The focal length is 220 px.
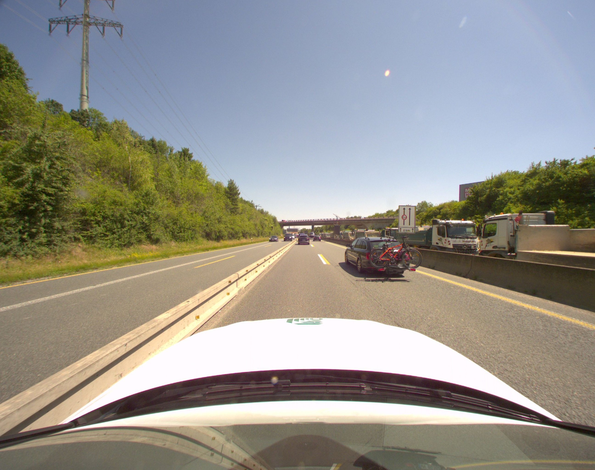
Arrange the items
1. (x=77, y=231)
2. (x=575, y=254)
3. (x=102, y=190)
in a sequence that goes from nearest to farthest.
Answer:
(x=575, y=254), (x=77, y=231), (x=102, y=190)

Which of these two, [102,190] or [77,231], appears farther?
[102,190]

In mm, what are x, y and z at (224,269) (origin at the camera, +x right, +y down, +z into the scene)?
(-3416, 1576, 9830)

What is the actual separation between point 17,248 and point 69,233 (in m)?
2.78

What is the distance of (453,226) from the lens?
15.3m

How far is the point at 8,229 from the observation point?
9727mm

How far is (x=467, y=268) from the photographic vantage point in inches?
321

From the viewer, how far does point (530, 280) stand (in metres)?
5.88

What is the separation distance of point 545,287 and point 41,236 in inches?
760

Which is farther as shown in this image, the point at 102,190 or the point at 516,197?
the point at 516,197

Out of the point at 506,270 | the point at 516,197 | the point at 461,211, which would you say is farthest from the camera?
the point at 461,211

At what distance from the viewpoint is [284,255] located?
643 inches

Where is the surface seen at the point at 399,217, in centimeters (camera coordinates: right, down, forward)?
(713, -117, 1628)

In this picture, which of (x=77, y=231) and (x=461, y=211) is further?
(x=461, y=211)

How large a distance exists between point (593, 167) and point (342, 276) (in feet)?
129

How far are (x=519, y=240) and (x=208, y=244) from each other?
2775cm

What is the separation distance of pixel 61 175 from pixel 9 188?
1.99m

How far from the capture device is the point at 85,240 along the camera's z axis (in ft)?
44.2

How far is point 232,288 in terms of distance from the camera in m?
5.56

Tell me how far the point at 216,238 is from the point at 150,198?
590 inches

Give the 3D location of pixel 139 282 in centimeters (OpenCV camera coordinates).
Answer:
(-532, 158, 730)

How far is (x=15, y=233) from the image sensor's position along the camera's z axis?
32.2 ft

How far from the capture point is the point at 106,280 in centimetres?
759
